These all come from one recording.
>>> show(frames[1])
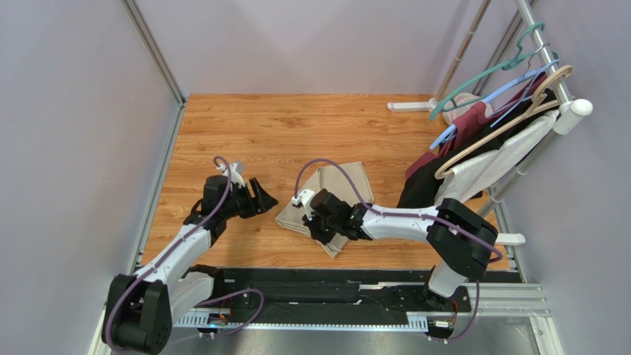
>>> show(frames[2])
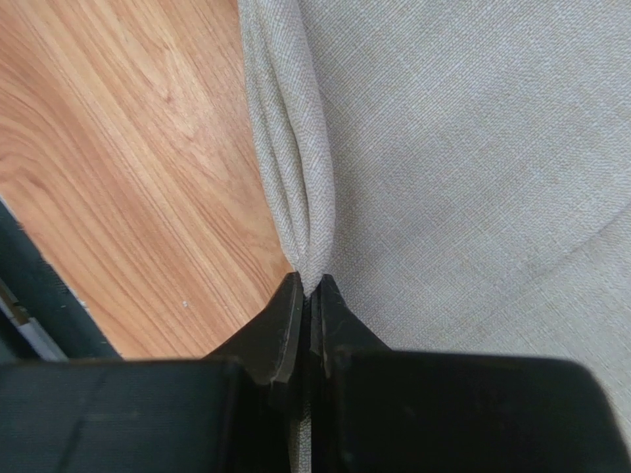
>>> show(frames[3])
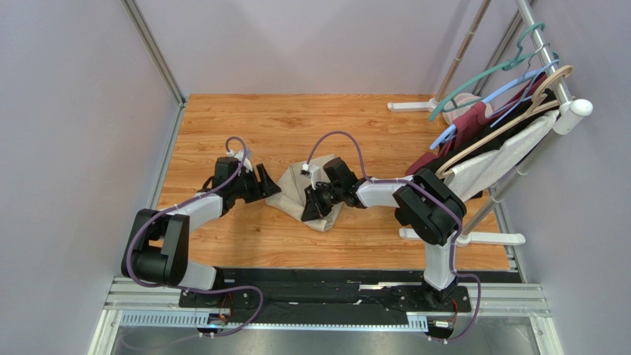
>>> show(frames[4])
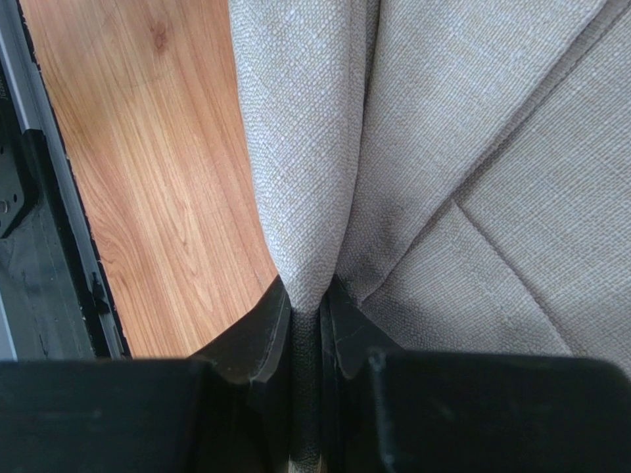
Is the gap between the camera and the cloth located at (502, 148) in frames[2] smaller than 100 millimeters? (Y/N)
N
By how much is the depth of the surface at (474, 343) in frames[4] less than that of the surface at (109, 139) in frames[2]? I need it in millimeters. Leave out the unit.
30
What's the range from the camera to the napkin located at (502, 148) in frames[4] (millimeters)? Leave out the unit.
118
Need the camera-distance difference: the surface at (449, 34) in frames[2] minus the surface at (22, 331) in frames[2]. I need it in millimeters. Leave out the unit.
-47
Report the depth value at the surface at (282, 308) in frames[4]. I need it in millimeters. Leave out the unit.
107
